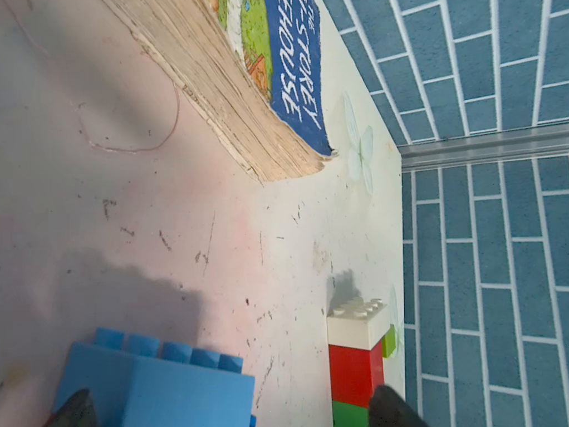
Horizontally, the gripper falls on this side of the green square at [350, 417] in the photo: left
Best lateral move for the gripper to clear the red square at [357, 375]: left.
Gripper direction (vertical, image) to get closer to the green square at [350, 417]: down.
